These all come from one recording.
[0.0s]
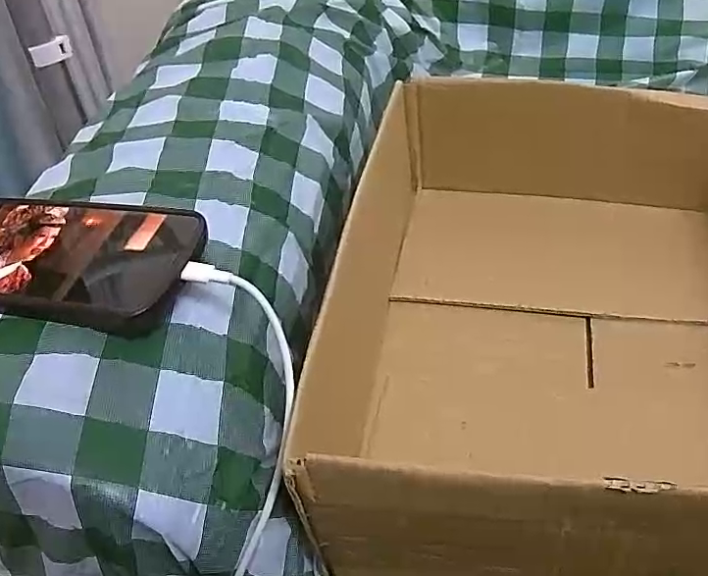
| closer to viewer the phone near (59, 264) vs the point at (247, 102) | phone near (59, 264) |
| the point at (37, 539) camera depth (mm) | 288 |
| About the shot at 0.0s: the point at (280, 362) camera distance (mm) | 359 |
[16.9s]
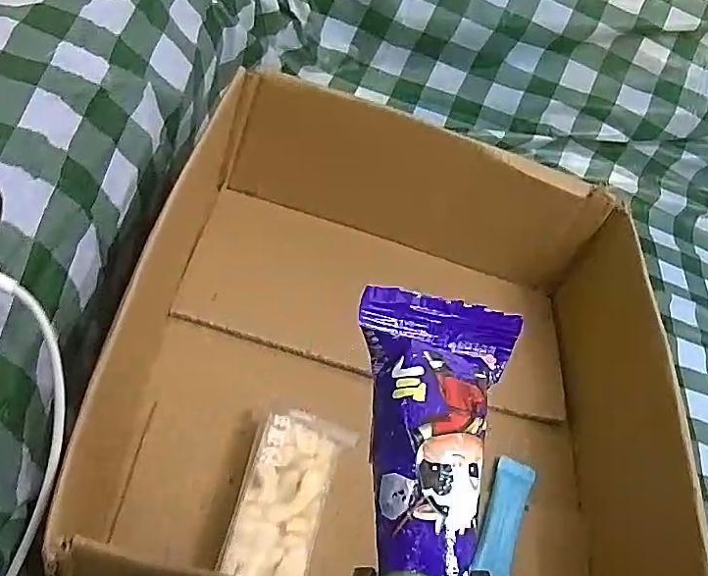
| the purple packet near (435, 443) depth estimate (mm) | 142 |
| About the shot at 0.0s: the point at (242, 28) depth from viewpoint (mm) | 532 |
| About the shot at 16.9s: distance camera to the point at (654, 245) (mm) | 706 |
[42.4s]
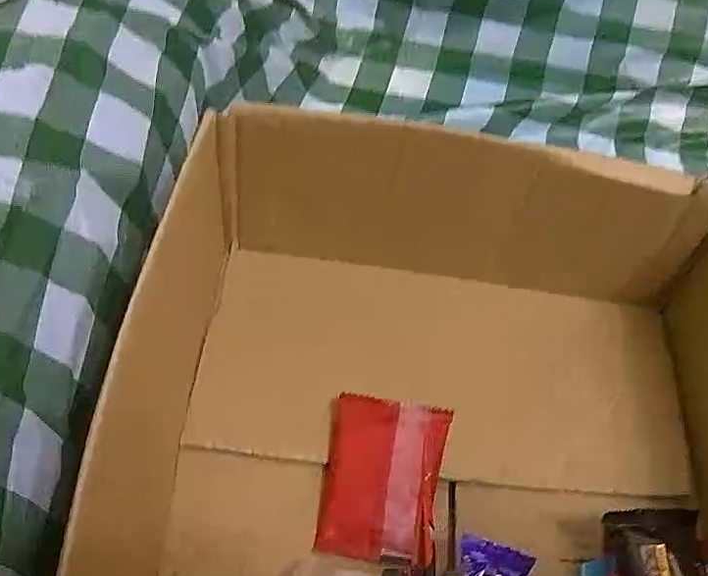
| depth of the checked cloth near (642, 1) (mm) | 531 |
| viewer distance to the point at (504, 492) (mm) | 337 |
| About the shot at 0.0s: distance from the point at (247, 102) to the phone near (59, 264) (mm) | 189 |
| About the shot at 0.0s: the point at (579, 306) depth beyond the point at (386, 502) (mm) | 179 |
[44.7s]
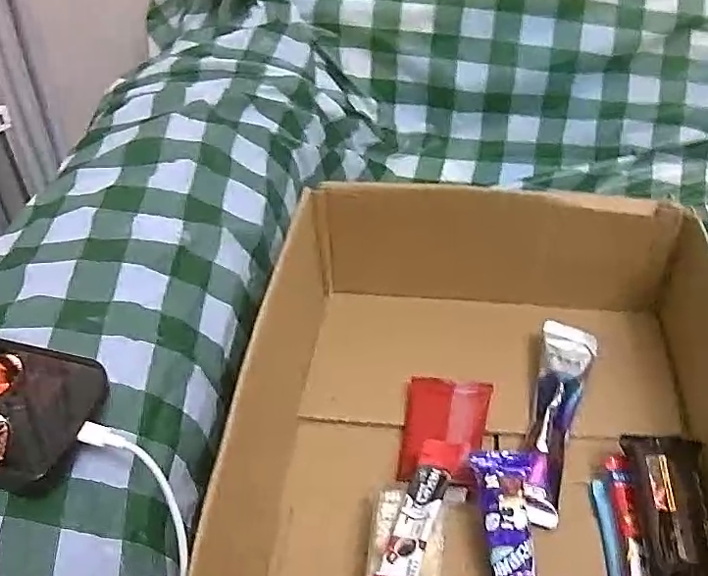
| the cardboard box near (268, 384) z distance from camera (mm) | 417 |
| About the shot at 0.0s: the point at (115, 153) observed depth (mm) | 418 |
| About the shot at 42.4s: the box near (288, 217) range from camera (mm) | 399 |
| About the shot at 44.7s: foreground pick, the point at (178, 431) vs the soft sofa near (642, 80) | point at (178, 431) |
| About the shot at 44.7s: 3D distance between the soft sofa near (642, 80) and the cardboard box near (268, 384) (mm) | 511 |
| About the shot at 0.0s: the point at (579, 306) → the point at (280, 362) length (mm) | 218 |
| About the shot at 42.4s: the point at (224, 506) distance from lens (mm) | 320 |
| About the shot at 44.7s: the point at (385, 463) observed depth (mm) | 451 |
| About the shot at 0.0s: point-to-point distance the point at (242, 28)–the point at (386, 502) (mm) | 389 |
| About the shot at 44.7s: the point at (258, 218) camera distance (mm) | 518 |
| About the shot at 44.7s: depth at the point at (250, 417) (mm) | 381 |
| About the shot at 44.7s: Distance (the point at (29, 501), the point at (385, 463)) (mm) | 230 |
